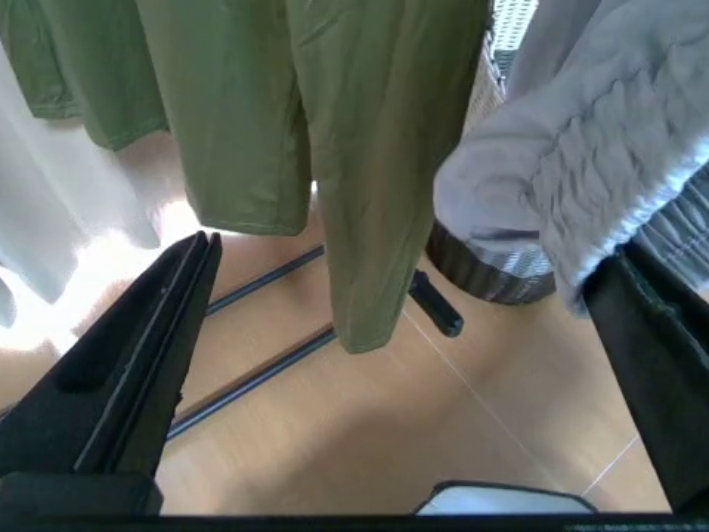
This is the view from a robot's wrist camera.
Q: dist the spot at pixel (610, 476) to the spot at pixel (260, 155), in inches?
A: ~29.8 in
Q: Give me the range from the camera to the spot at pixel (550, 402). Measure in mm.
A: ~839 mm
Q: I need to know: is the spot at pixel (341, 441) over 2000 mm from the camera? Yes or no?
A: No
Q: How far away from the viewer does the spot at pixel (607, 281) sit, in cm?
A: ~15.1 cm
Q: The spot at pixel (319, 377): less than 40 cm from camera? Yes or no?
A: No
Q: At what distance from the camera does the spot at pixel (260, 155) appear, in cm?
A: ~44.5 cm
